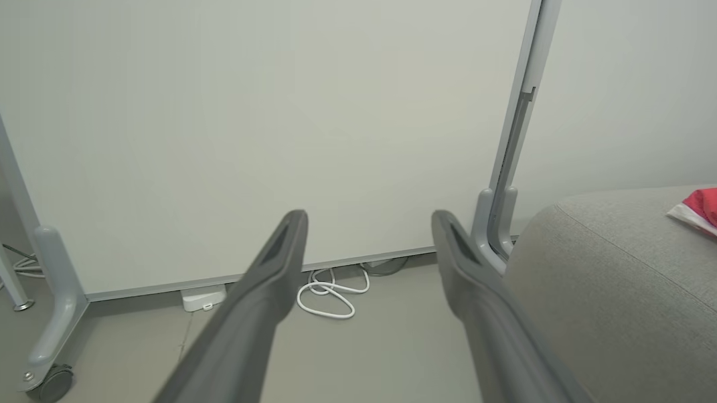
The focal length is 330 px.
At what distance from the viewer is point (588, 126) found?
83.0 cm

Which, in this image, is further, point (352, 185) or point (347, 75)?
point (352, 185)

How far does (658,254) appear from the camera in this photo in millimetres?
405

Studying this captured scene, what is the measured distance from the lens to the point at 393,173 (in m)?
0.750

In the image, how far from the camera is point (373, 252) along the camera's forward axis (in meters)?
0.841

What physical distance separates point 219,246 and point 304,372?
1.033ft

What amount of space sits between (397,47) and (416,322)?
1.952 feet

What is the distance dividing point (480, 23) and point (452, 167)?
0.315 metres

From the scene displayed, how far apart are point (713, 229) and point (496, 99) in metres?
0.463

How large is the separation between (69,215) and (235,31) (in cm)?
45.4

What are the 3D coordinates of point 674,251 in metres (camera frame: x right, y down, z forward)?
(0.423, 0.068, 0.400)

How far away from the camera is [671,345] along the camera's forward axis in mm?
349

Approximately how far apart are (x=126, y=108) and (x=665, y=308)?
0.836 metres

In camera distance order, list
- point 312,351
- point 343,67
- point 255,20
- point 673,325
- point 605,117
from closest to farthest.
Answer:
point 673,325 → point 255,20 → point 343,67 → point 312,351 → point 605,117

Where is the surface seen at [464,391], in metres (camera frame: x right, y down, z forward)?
(0.198, 0.356, 0.599)

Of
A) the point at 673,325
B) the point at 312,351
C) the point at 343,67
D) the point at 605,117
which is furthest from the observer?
the point at 605,117

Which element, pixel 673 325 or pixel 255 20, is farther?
pixel 255 20

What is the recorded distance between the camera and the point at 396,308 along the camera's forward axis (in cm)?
78.7

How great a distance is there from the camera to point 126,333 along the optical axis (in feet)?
2.314

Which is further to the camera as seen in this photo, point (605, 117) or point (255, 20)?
point (605, 117)

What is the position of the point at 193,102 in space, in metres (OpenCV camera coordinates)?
(-0.287, -0.173, 0.583)

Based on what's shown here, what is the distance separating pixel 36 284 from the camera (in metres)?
0.835

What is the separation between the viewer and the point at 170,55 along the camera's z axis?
542mm
